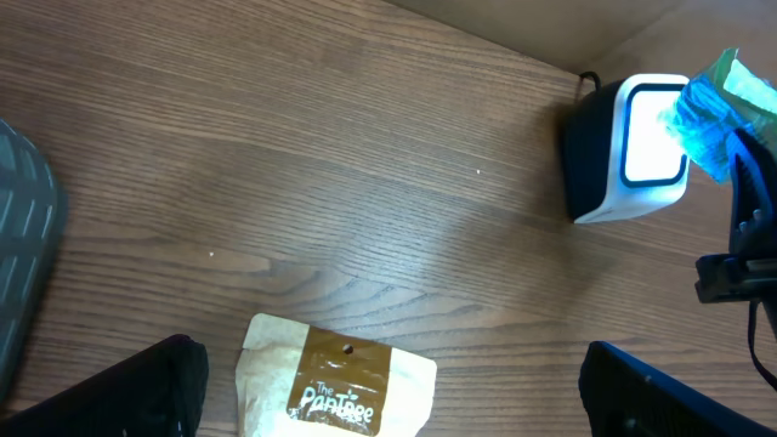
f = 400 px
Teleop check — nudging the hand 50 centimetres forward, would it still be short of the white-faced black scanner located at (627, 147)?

no

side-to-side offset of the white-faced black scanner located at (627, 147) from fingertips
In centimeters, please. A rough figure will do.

20 centimetres to the right.

